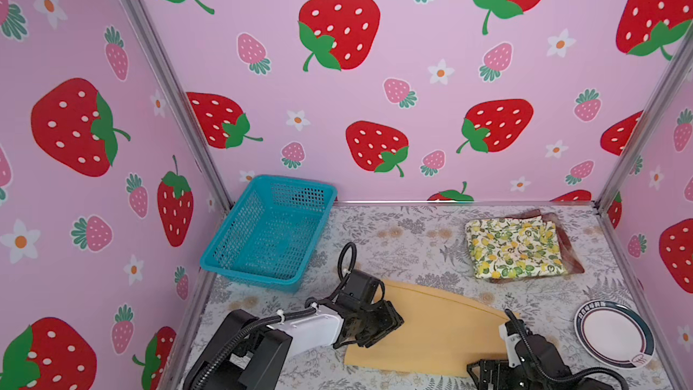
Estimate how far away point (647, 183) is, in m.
1.062
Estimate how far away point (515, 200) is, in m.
1.286
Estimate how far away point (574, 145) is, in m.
1.120
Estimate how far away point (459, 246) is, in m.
1.142
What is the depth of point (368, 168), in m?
1.180
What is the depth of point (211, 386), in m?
0.478
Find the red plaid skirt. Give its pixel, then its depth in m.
(572, 264), 1.076 m
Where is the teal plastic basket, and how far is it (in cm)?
(269, 238), 115.8 cm
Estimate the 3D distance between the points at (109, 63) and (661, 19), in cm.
115.6
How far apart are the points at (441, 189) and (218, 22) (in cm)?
71.5
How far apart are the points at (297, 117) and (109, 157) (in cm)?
44.2
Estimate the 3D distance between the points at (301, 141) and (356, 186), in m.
0.204
